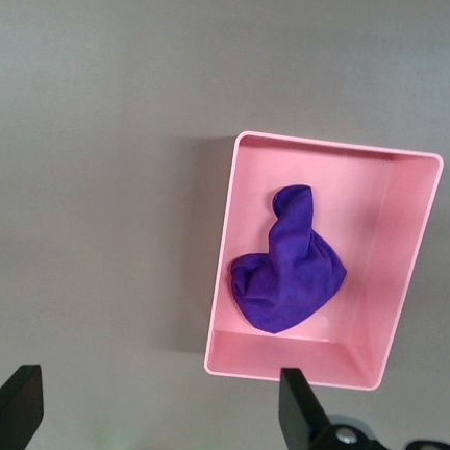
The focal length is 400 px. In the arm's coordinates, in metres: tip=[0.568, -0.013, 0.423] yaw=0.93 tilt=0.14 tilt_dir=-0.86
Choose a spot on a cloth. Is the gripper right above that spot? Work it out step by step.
Cloth: pixel (289, 280)
Going straight down, the gripper lands at: (190, 196)
Offset right in the picture ≈ 0.138 m
Offset up in the picture ≈ -0.117 m
Picture right, in the arm's axes = (cos(yaw), sin(yaw)) = (cos(0.93), sin(0.93)) = (0.598, 0.802)
Picture up, in the arm's axes = (-sin(yaw), cos(yaw)) = (-0.802, 0.598)
Move = offset right × picture right + offset up × picture up = 0.138 × (0.598, 0.802) + (-0.117) × (-0.802, 0.598) = (0.176, 0.041) m
New position = tip + move = (0.568, -0.013) + (0.176, 0.041) = (0.744, 0.028) m
Length of the move = √(0.176² + 0.041²) = 0.181 m
Lined up (within 0.02 m)? 0.181 ≥ 0.02, so no
